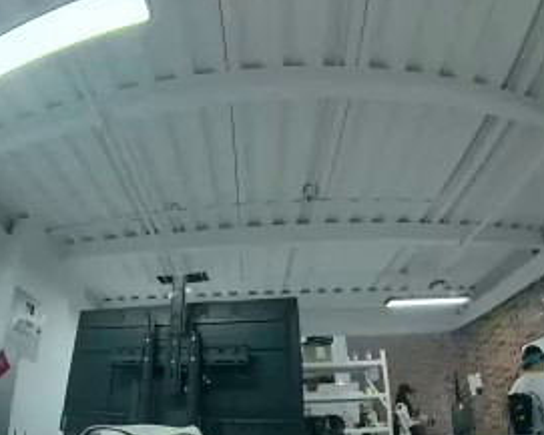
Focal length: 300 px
depth at the spot at pixel (408, 377) (m): 4.21
nearest to cam (the spot at pixel (9, 65)|the spot at pixel (372, 295)): spot at pixel (9, 65)
the spot at pixel (302, 431) depth value (m): 1.06
distance camera to the spot at pixel (87, 387) (m): 1.15
